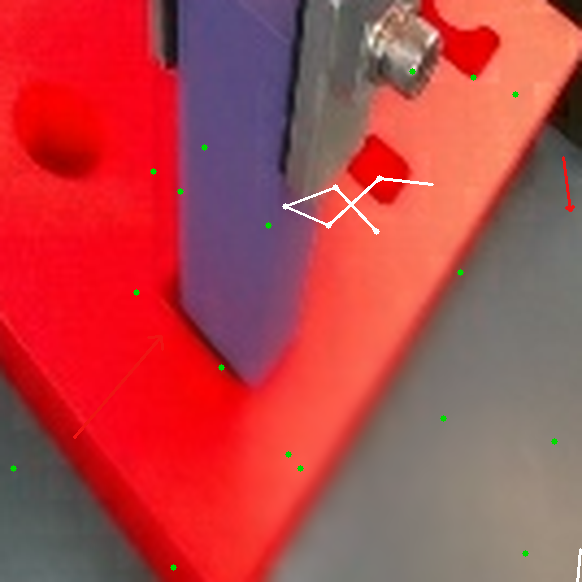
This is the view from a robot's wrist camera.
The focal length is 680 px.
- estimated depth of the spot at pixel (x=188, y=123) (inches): 6.2
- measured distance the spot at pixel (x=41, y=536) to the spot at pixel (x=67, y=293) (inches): 2.5
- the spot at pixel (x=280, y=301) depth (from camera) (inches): 7.1
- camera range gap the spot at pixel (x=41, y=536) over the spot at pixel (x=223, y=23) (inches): 3.4
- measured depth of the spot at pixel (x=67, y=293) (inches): 7.9
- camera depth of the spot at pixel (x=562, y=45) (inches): 11.1
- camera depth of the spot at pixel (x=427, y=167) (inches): 9.7
